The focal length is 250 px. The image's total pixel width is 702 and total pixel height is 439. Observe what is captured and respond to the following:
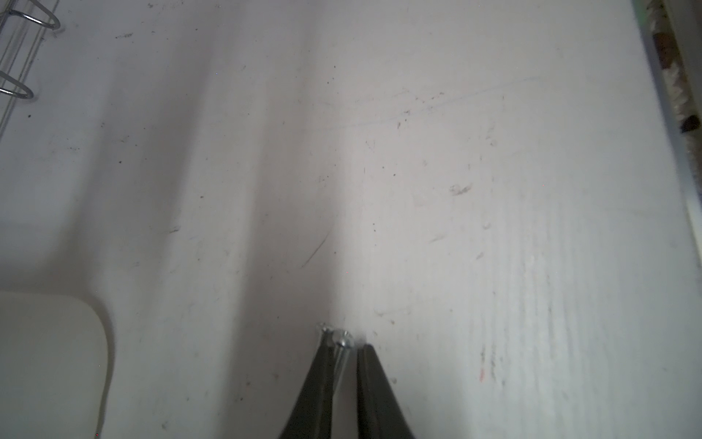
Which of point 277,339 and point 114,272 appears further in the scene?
point 114,272

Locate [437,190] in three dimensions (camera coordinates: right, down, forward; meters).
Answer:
(0.041, -0.010, 0.111)

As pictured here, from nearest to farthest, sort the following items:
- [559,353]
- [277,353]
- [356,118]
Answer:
1. [559,353]
2. [277,353]
3. [356,118]

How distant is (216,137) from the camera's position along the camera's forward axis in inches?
6.13

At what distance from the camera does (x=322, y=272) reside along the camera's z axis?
11.6 cm

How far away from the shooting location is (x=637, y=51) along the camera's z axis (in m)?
0.103

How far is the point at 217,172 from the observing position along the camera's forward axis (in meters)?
0.148

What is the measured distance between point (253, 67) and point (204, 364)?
0.165m

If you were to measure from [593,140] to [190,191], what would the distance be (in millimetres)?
202

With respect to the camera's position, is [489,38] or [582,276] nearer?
[582,276]

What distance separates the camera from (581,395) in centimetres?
8.2

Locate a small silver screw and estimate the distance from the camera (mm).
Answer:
(339, 340), 105 mm

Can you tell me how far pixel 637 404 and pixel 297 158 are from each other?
158 millimetres

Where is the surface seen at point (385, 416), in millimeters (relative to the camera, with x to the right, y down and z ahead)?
(10, 48, 62)

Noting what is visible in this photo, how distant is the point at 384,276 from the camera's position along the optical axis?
0.108 meters

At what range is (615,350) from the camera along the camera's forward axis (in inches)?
3.24

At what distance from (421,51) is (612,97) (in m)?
0.085

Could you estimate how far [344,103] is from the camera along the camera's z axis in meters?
0.136
